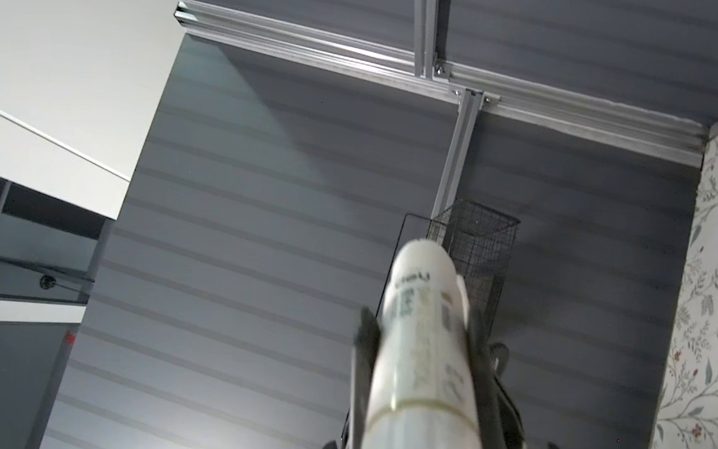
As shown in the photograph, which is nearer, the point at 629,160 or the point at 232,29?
the point at 629,160

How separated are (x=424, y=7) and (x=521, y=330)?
1.584ft

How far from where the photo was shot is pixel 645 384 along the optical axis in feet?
2.033

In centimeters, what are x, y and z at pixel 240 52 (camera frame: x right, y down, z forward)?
(-21.8, -29.7, 85.7)

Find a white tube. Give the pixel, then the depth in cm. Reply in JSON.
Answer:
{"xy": [421, 401], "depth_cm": 8.3}

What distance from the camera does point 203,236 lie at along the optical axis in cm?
78.0

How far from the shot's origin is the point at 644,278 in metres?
0.659

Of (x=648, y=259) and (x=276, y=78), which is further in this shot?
(x=276, y=78)

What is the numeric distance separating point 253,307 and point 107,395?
0.283m

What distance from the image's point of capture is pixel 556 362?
25.51 inches

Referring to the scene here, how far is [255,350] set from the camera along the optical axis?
0.720m

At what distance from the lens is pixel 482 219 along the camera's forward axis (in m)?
0.693

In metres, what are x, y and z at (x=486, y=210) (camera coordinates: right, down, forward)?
(0.192, -0.017, 0.626)

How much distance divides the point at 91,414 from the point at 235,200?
418 mm

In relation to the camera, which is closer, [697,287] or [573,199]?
[697,287]

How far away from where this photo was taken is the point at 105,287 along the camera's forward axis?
782 millimetres

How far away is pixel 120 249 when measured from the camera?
2.609 ft

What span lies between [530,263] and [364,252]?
0.925 ft
